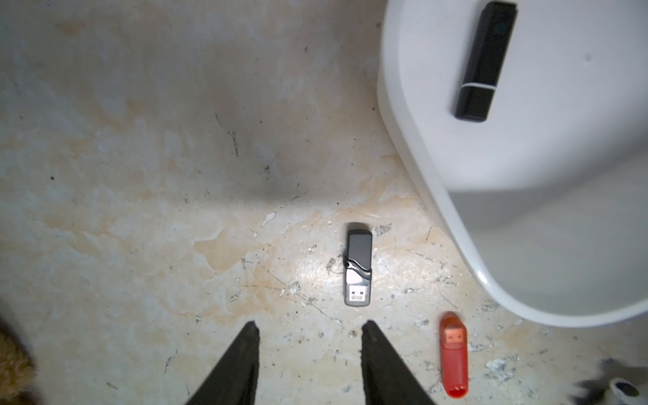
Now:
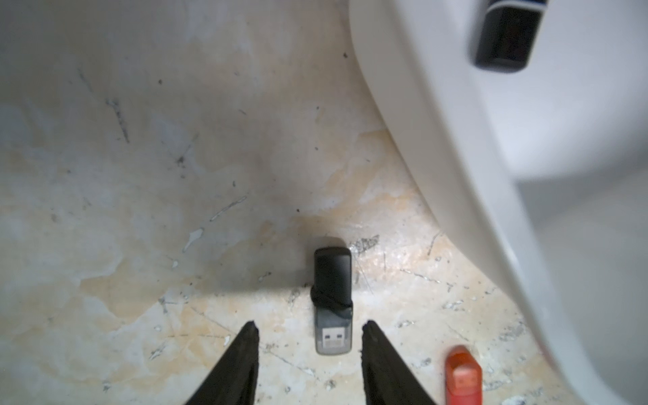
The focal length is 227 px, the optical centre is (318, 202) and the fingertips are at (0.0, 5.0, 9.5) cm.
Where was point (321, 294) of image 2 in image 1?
[350, 263]
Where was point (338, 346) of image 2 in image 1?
[360, 300]
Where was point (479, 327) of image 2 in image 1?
[465, 298]
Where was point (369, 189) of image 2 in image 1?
[385, 192]
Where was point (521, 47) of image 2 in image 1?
[482, 109]
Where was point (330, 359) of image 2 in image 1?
[353, 313]
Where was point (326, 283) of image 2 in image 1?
[354, 254]
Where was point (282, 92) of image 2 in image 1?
[333, 129]
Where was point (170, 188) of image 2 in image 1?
[258, 185]
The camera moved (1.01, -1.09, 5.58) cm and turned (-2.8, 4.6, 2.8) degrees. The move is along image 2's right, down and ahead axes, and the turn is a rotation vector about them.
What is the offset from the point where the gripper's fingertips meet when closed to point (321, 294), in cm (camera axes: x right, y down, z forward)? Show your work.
Match in image 1: (350, 263)
Lens distortion: small
Without the rotation = (350, 263) rotated by (2.8, -4.6, -2.8) degrees = (334, 250)
Disparity in y = 250 - 294 = -44 px
Pixels from centre = 250 - 202 = 48 px
Depth = (focal length * move down - pixels from centre * move ahead) / disparity = (227 * (-1.09) - 48 * 5.58) / (-44) = (-247.43 - 267.84) / (-44) = -515.27 / (-44) = 11.7 cm
Right of the camera ~ 0.2 cm
Down from the camera ~ 4.5 cm
Offset = (right, down, depth) - fingertips = (0.2, 4.5, 11.7) - (0.0, 5.0, 9.5) = (0.2, -0.5, 2.2) cm
Between the fingers? no
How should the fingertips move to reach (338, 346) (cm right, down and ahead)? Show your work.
Match in image 1: (360, 300)
Lens distortion: small
Without the rotation = (360, 300) rotated by (2.8, -4.6, -2.8) degrees = (345, 284)
Disparity in y = 284 - 346 = -62 px
Pixels from centre = 284 - 202 = 82 px
Depth = (focal length * move down - pixels from centre * move ahead) / disparity = (227 * (-1.09) - 82 * 5.58) / (-62) = (-247.43 - 457.56) / (-62) = -704.99 / (-62) = 11.4 cm
Right of the camera ~ 1.0 cm
Down from the camera ~ 6.8 cm
Offset = (right, down, depth) - fingertips = (1.0, 6.8, 11.4) - (0.0, 5.0, 9.5) = (1.0, 1.8, 1.9) cm
Between the fingers? no
